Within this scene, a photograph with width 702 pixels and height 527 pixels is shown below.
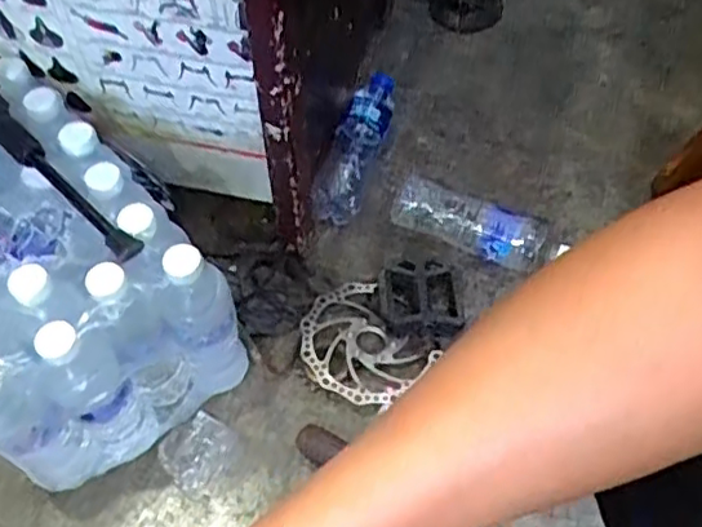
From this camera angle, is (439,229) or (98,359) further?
(439,229)

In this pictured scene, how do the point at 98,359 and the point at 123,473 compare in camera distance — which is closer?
the point at 98,359

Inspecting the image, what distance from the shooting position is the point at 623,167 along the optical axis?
94.4 centimetres

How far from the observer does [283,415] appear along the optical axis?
781 millimetres

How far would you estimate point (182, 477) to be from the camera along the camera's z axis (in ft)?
2.442

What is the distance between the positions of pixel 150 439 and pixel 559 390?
1.937ft

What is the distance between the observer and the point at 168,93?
770mm

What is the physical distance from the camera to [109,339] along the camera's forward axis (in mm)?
627

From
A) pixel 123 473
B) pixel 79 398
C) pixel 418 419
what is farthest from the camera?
pixel 123 473

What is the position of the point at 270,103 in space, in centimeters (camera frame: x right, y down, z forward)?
(-7.1, -14.1, 65.9)

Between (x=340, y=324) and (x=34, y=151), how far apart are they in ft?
1.161

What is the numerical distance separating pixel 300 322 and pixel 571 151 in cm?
40.1

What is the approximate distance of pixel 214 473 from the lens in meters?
0.750

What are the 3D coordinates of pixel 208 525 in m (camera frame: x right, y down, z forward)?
(-0.139, 0.254, 0.728)

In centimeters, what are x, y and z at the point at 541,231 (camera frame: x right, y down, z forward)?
(21.6, -3.6, 84.9)

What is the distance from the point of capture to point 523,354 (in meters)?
0.270

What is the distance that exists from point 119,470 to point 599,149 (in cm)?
67.9

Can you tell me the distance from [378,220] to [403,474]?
63.6 cm

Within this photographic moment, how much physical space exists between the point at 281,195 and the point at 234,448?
26.3cm

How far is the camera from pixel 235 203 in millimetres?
913

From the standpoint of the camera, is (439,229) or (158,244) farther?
(439,229)

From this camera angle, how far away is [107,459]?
0.723 m

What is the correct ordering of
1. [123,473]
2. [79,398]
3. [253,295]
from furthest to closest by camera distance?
[253,295], [123,473], [79,398]
